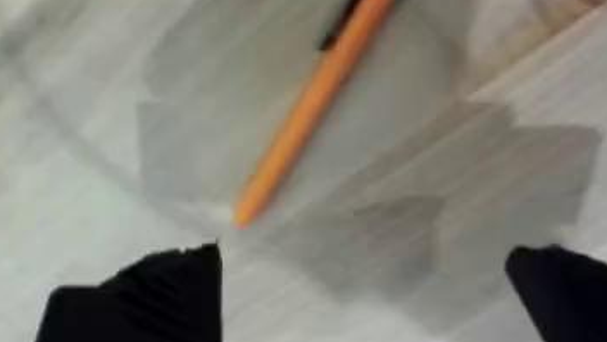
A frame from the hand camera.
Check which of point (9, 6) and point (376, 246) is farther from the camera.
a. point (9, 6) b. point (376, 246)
b
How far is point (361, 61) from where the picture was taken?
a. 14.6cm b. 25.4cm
b
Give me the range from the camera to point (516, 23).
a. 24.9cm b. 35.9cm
a
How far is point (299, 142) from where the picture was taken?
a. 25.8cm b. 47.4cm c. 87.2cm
a
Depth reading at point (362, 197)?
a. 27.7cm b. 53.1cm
a
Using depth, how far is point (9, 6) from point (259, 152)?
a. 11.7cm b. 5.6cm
a
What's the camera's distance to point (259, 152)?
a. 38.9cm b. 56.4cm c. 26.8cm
c
